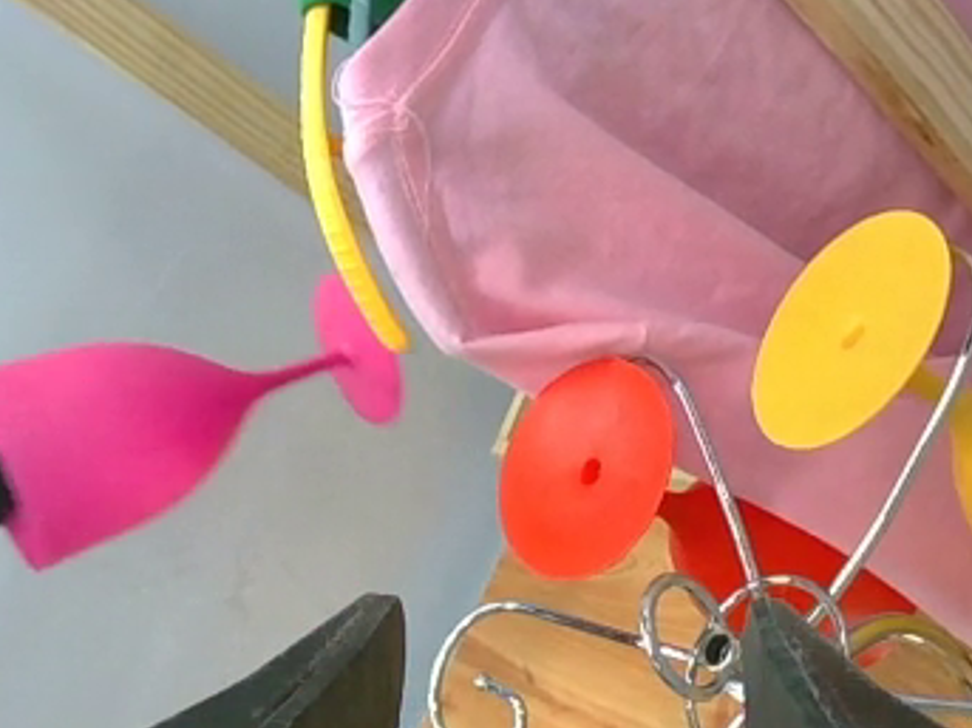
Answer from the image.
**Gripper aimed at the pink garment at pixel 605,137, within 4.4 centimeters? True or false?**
False.

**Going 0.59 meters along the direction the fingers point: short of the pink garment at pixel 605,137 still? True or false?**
False.

